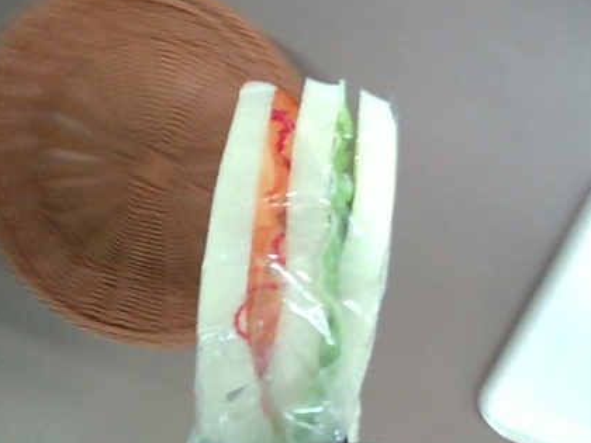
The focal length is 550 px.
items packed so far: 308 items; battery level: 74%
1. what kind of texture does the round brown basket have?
it has a woven wicker texture.
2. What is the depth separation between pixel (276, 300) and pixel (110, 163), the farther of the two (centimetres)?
37.2 centimetres
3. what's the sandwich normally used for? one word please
eating
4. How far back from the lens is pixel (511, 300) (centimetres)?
46.3 centimetres
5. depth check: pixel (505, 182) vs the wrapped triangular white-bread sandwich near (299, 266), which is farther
pixel (505, 182)
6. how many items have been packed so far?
308 items
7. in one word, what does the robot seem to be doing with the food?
moving
